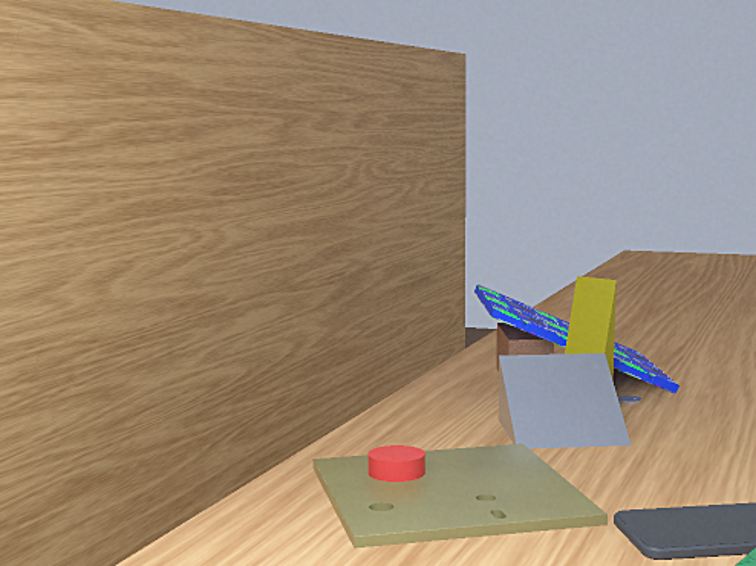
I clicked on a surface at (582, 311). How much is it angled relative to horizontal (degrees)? 76
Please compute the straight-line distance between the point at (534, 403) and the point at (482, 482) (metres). 0.174
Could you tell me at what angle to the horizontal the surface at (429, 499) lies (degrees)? 0
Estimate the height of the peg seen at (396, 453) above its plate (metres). 0.016
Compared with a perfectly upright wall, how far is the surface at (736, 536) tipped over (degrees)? 89
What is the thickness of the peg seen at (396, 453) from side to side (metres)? 0.044
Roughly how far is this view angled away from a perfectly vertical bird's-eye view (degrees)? 82
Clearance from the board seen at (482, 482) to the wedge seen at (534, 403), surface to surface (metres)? 0.011
